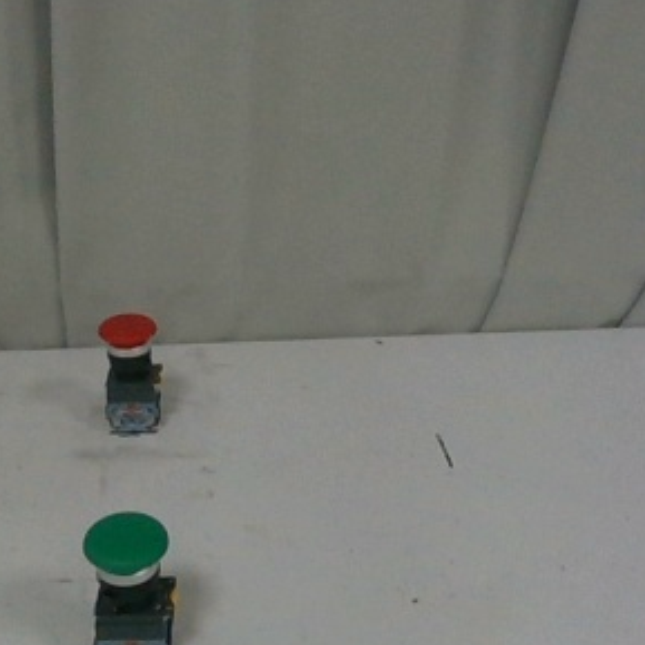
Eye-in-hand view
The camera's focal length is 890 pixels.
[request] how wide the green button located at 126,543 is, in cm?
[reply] 3.6 centimeters
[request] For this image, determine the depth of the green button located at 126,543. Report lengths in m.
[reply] 0.393 meters
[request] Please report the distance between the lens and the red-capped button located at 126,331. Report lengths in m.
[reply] 0.574 meters
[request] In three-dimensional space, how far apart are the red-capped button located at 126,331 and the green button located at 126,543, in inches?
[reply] 8.3 inches
